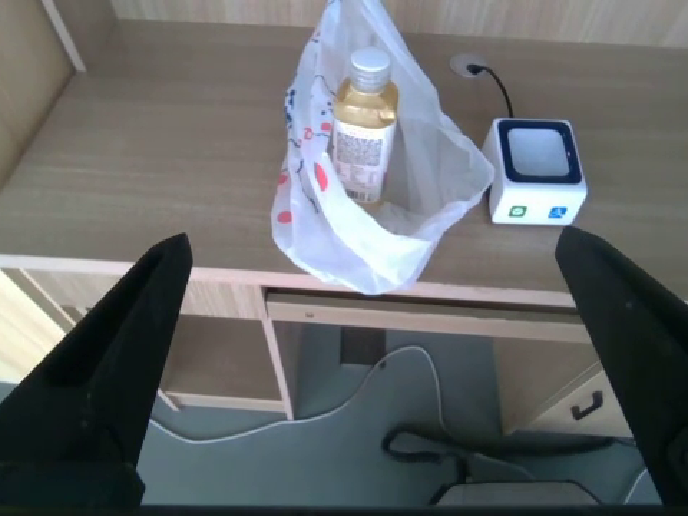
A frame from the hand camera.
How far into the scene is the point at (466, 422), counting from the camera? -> 106cm
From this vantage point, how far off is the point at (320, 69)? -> 46cm
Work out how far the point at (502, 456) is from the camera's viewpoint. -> 102cm
